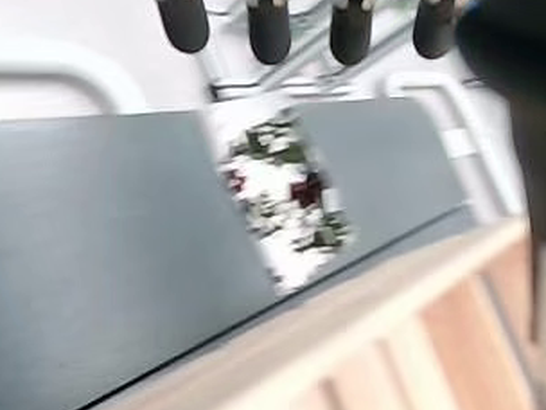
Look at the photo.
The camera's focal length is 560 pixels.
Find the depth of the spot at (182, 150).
It's roughly 410 mm from the lens.
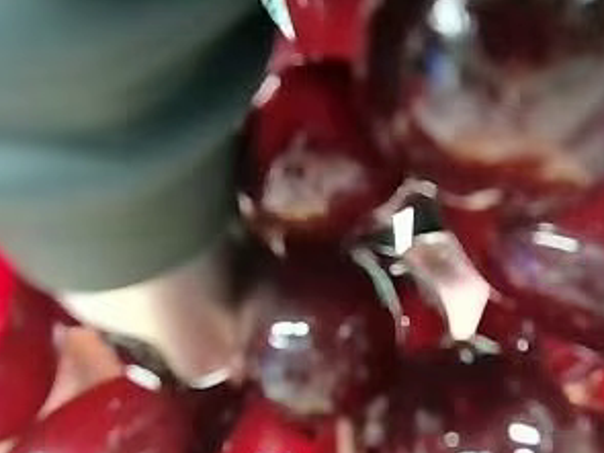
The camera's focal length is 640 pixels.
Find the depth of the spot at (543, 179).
It's roughly 61 mm from the lens.
